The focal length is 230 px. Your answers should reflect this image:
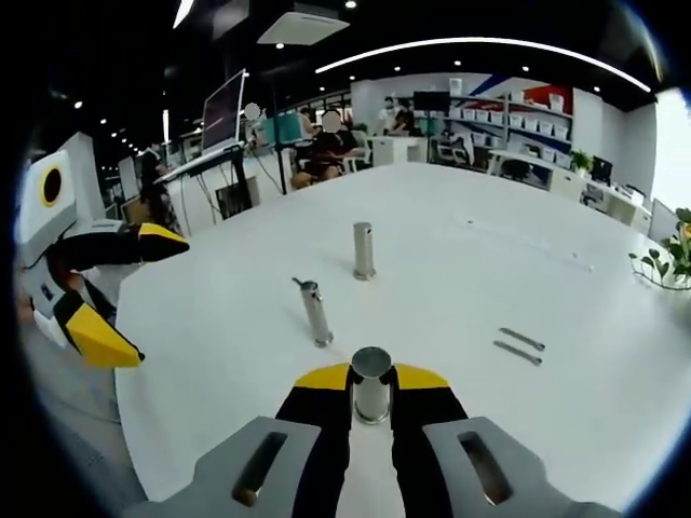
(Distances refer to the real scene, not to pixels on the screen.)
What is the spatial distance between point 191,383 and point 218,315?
0.091m

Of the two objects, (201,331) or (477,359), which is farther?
(201,331)

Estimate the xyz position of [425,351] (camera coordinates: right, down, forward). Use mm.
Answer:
(55, 74, 176)

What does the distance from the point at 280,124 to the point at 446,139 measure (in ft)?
11.849

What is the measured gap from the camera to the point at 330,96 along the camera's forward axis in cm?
447.8

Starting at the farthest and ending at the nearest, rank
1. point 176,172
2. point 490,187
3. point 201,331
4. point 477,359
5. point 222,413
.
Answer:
point 490,187 > point 176,172 > point 201,331 > point 477,359 > point 222,413

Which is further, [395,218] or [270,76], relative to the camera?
[270,76]

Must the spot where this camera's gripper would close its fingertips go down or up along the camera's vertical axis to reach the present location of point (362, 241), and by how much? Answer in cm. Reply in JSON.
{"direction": "up", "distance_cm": 8.5}

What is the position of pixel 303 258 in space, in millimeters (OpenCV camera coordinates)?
(-78, -7, 313)

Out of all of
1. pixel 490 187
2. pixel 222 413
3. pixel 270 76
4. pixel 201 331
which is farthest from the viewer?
pixel 270 76

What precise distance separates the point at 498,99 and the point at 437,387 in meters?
5.534

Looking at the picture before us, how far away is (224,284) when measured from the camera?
0.885 feet

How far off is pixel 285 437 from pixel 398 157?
139.53 inches

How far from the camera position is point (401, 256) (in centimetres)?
30.3

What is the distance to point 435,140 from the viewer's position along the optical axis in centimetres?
379.8

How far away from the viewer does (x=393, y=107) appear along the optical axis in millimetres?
4231

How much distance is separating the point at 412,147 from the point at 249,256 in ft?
12.320

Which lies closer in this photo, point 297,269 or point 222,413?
point 222,413

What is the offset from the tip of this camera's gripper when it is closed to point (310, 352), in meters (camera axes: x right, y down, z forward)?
(-0.046, 0.014, 0.057)

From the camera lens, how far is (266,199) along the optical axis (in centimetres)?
199.2

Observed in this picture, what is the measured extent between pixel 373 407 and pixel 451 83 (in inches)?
229.82

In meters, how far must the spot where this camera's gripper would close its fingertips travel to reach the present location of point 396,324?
0.085

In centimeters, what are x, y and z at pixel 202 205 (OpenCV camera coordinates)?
(-134.7, -49.5, 157.7)

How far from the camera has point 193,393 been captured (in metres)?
0.136

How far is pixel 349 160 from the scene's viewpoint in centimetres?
228.4

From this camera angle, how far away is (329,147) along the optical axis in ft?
7.411

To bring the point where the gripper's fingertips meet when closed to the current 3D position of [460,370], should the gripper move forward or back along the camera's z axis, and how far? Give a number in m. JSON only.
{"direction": "forward", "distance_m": 0.030}
